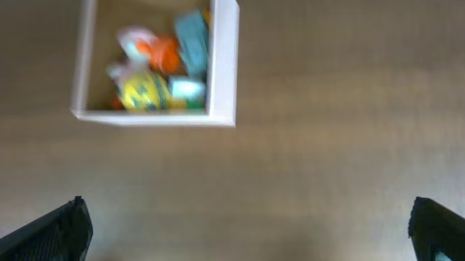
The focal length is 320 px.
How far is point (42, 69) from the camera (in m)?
0.563
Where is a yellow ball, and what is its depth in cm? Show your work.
Location: (145, 93)
Edge pixels: (120, 91), (168, 91)
Size in the image = 168 − 120 = 48 px
Actual size ≈ 6.1 cm
Depth = focal length × actual size ÷ size in the image = 320 × 6.1 ÷ 48 = 40.7 cm
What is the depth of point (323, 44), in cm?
44.7
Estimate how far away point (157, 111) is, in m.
0.408
